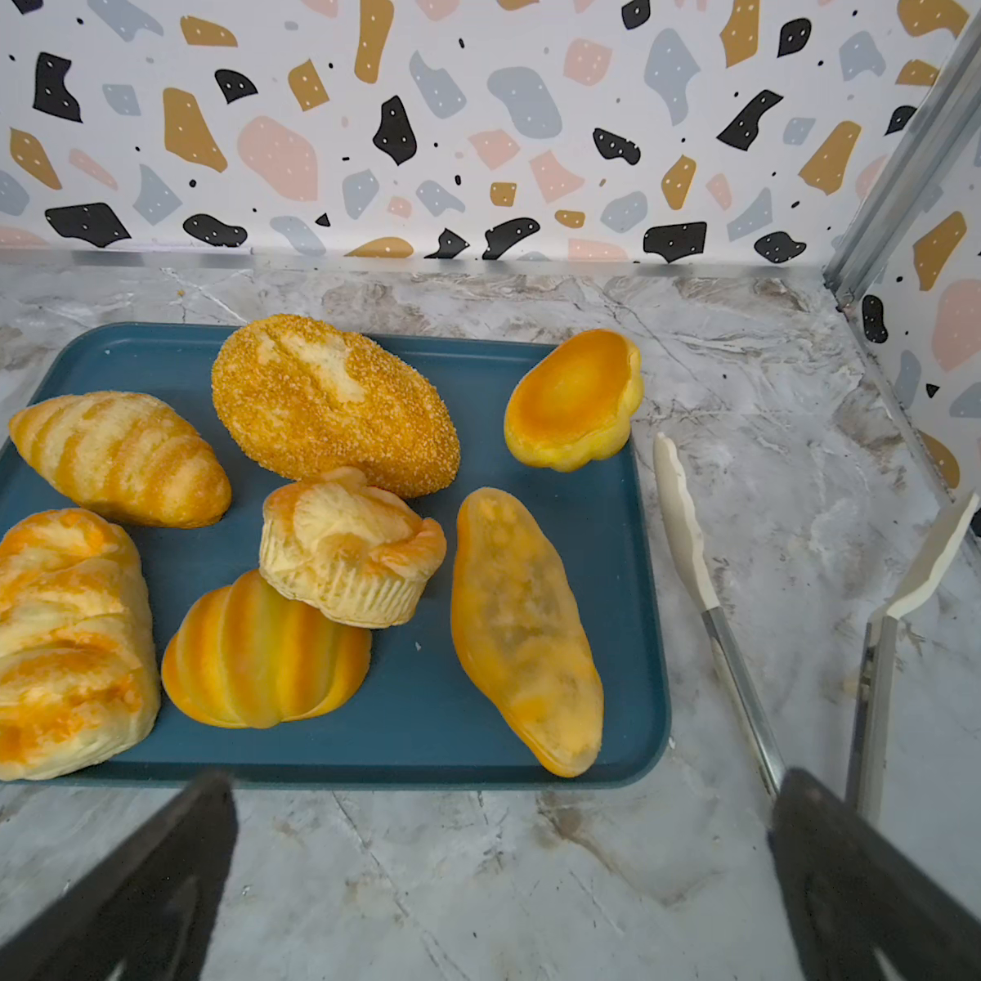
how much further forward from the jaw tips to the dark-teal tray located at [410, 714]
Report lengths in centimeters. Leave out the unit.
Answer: 13.4
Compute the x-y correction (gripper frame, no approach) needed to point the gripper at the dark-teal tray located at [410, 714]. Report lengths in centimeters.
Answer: left by 4.3 / down by 12.9
